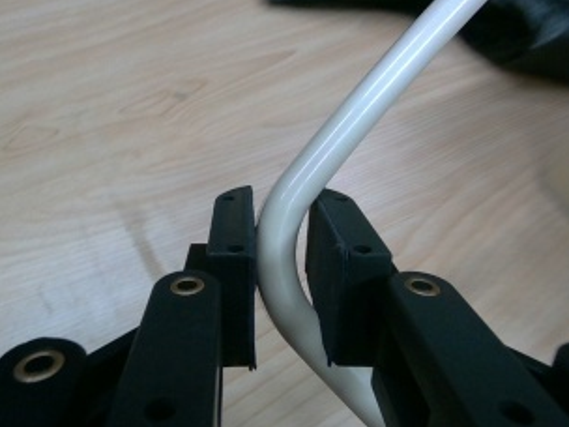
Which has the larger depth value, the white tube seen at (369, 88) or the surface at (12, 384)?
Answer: The white tube seen at (369, 88) is further away.
